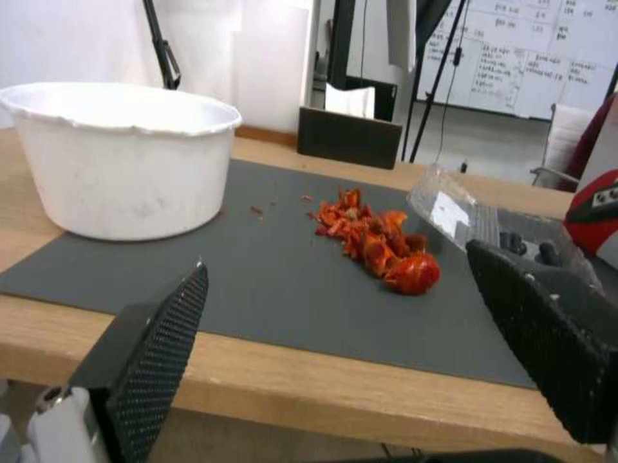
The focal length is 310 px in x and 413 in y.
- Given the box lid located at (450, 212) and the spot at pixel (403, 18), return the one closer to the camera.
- the box lid located at (450, 212)
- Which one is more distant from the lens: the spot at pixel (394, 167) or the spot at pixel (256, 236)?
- the spot at pixel (394, 167)
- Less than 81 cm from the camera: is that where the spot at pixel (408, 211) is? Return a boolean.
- true
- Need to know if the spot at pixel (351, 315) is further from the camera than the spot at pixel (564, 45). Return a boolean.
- false
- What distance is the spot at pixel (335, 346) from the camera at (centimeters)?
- about 23.7 cm
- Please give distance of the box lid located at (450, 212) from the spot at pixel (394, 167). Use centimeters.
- about 32.5 cm
